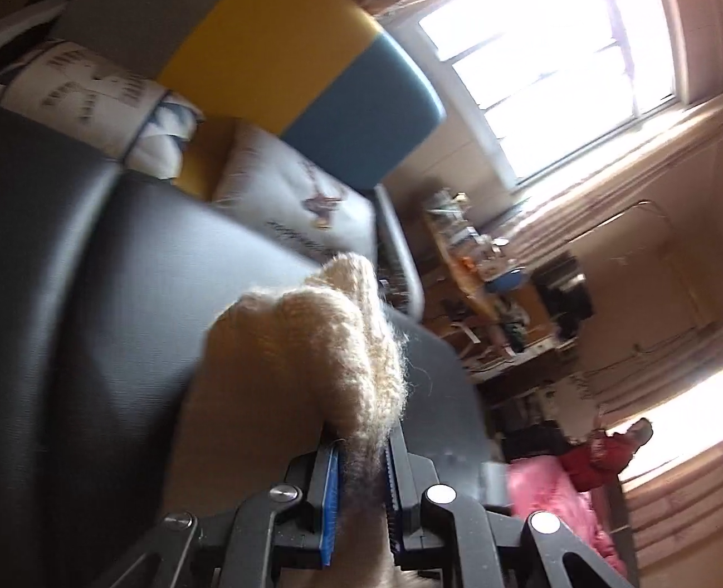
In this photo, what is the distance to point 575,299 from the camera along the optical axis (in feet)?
7.53

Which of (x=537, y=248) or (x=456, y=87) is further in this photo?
(x=537, y=248)

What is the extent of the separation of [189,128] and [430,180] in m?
1.06

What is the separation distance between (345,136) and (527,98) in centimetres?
95.4

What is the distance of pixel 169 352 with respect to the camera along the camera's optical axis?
0.860 ft

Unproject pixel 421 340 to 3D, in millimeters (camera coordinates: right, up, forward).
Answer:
(131, -100, 735)

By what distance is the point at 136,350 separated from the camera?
0.24 m

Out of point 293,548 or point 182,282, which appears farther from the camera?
point 182,282

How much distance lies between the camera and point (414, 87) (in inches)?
34.31

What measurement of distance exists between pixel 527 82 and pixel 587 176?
56.8cm

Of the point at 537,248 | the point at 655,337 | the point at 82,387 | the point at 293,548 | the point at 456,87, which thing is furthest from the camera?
the point at 655,337

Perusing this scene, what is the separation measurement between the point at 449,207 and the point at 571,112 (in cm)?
86.7

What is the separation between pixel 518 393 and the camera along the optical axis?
263.7 centimetres

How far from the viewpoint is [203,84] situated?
2.155ft

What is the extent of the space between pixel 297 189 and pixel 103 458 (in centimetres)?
70.0

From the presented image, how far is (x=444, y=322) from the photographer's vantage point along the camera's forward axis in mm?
1412

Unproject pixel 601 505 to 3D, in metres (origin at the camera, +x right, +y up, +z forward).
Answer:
(1.954, -1.618, 1.860)

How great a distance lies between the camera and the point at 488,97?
1222 millimetres

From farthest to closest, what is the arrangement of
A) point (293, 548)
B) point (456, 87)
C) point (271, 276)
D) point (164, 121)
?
1. point (456, 87)
2. point (164, 121)
3. point (271, 276)
4. point (293, 548)

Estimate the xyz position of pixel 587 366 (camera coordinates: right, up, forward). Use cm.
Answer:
(196.1, -56.6, 245.8)

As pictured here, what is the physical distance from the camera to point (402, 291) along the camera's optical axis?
2.859ft

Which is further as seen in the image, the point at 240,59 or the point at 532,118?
the point at 532,118

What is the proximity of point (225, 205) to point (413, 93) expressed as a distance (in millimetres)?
633
